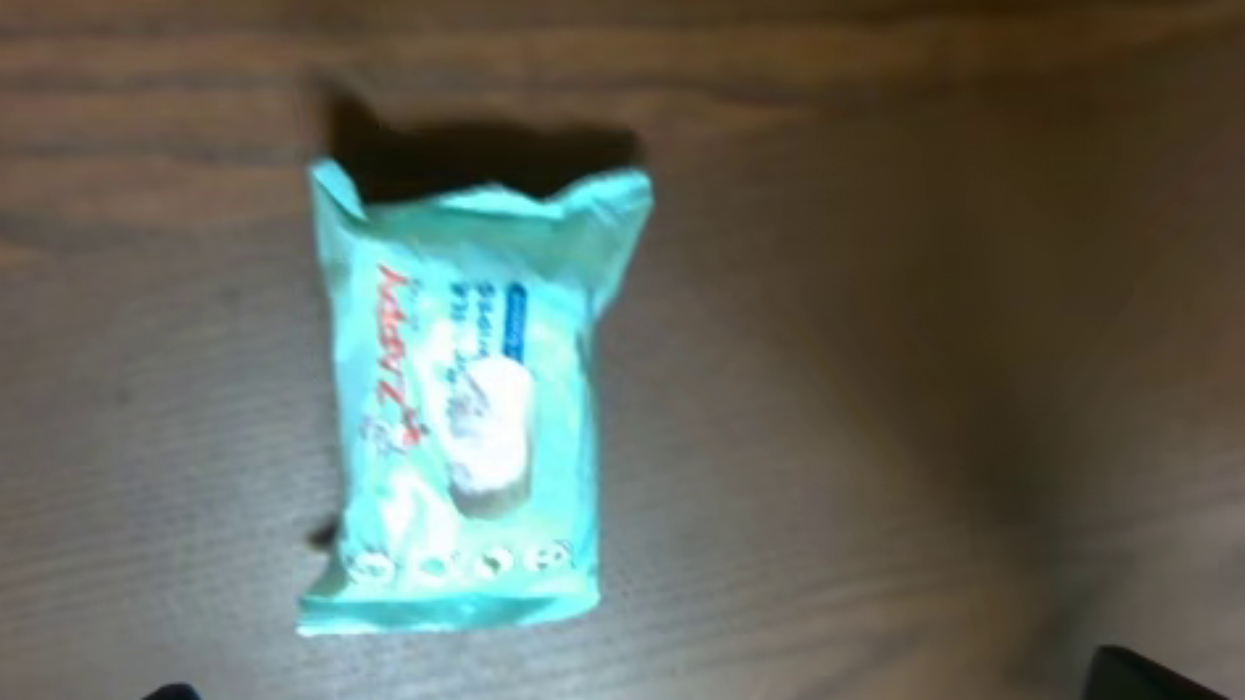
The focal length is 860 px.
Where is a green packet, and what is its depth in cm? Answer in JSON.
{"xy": [475, 275], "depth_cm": 19.2}
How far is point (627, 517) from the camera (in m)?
0.263
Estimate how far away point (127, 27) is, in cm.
19.1
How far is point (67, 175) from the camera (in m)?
0.198
